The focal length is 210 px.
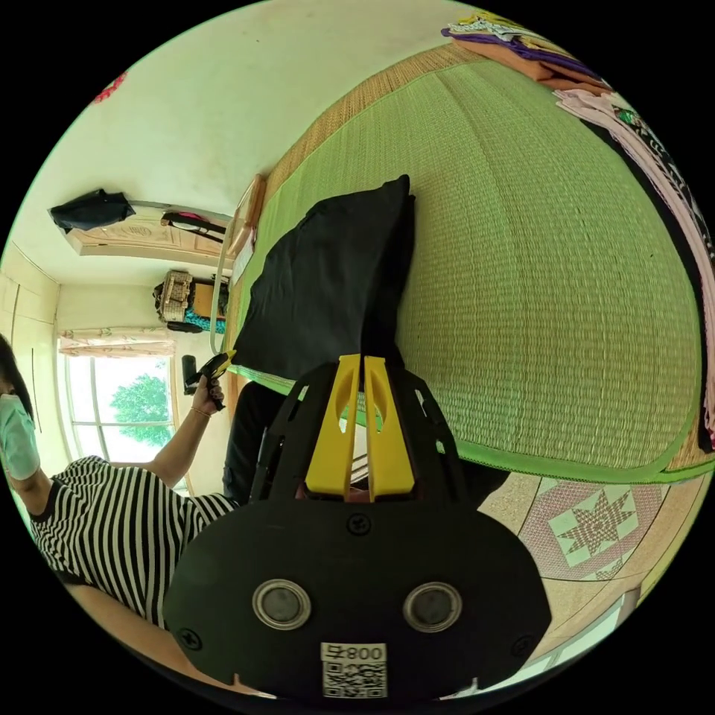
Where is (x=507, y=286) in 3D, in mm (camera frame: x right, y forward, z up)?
(166, 195, 87)

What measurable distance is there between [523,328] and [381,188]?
337 millimetres

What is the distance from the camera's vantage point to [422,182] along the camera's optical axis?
26.6 centimetres

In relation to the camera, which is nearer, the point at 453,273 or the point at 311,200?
the point at 453,273

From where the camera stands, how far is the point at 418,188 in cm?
27.3

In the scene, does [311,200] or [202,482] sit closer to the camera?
[311,200]

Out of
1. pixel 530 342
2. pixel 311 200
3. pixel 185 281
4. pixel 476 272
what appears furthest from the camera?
pixel 185 281

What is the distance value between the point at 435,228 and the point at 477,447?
299 mm

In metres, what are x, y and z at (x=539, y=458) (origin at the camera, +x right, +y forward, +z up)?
(0.187, 0.159, -0.100)

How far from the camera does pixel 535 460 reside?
0.162 meters

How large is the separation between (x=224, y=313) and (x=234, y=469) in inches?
108.59

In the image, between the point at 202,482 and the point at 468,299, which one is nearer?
the point at 468,299

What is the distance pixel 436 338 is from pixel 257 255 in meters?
0.990

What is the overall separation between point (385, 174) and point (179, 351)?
3.994m

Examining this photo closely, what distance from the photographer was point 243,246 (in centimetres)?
105.6

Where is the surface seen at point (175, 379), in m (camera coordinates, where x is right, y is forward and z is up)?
(-3.236, 2.789, -0.282)

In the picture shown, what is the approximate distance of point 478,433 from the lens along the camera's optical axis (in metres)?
0.212

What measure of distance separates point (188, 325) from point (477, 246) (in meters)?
3.774

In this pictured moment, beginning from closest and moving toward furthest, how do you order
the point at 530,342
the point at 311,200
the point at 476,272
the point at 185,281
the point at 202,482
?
the point at 530,342 < the point at 476,272 < the point at 311,200 < the point at 185,281 < the point at 202,482

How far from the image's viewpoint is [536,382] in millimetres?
173

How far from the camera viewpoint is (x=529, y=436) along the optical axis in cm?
17.3

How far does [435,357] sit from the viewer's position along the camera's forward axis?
10.27 inches

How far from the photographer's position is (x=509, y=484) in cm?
66.3
